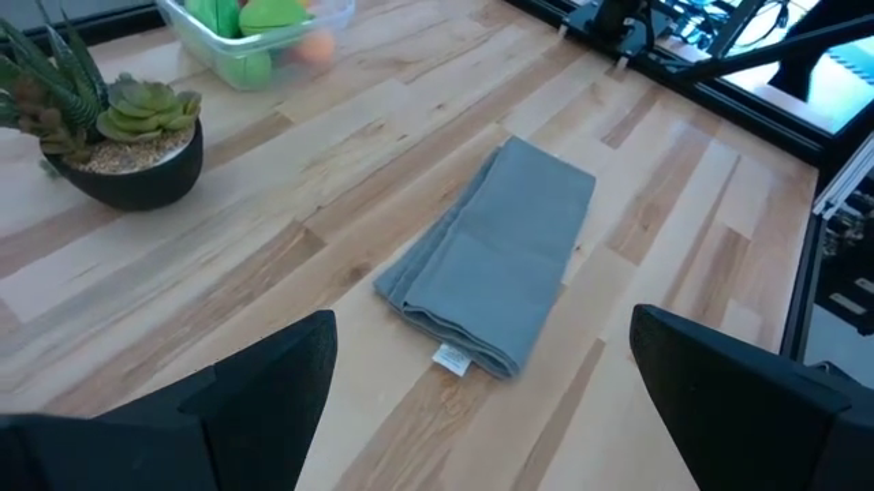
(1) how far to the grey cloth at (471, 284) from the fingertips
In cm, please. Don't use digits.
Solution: Twenty-four centimetres.
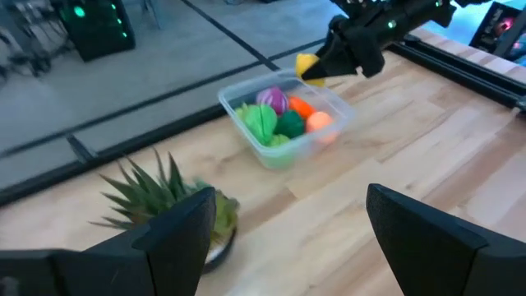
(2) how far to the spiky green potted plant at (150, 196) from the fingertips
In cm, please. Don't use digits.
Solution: Twenty centimetres.
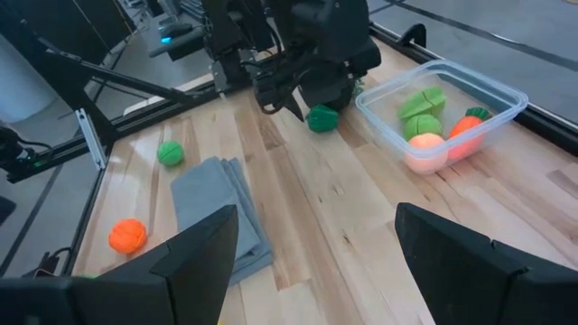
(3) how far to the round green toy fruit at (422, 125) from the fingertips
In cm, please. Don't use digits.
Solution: Thirty-seven centimetres.
